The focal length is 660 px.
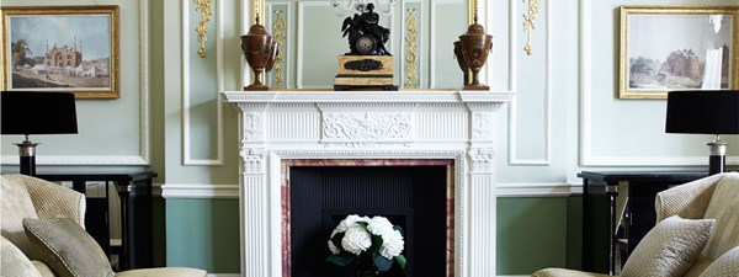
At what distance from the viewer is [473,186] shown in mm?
3758

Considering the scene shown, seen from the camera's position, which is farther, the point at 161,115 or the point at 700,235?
the point at 161,115

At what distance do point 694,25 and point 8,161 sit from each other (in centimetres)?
427

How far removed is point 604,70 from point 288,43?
1.92m

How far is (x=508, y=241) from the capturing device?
394cm

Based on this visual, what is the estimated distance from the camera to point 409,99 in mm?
3676

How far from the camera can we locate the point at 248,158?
12.3 feet

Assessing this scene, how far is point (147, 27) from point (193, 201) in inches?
43.1

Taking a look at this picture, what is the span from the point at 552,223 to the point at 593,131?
63 cm

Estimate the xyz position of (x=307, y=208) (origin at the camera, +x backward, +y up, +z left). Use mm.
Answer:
(-3883, -413, 366)

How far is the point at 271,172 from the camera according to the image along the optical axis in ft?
12.3

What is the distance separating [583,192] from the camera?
3939mm

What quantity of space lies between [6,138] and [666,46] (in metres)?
4.09

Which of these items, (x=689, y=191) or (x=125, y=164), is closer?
(x=689, y=191)

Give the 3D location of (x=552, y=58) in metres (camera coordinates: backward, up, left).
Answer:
(-3.93, 0.48, -1.09)

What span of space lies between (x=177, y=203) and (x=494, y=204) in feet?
6.07

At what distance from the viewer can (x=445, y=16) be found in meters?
3.92

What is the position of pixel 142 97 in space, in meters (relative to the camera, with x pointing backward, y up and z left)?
(-4.02, 0.25, 1.38)

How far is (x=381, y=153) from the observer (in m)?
3.75

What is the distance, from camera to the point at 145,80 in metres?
4.01
